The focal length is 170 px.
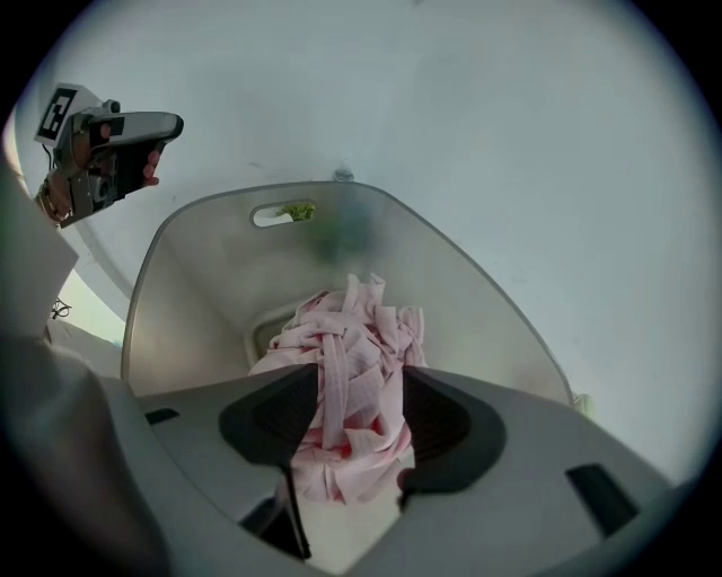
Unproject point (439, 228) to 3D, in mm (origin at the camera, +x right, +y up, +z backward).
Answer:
(208, 153, -420)

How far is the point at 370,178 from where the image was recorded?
550 mm

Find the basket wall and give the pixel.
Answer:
[191, 294]

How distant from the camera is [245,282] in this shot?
0.23 m

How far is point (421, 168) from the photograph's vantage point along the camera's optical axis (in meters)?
0.39

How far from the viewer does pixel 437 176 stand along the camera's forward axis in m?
0.37

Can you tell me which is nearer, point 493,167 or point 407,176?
point 493,167

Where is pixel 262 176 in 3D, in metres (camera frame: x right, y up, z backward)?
(-0.279, 0.309, -0.395)

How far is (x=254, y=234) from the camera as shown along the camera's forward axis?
19.3cm

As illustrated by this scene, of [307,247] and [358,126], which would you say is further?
[358,126]

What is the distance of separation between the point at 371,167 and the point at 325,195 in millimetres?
438

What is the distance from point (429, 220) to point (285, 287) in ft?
1.30

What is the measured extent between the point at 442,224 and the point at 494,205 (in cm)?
13.9

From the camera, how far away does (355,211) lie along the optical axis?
0.805ft

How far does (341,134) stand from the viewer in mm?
410

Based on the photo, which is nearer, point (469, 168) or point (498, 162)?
point (498, 162)

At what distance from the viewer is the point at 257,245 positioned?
0.20 metres

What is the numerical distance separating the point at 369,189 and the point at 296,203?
3.94 inches

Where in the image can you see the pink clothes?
(351, 337)
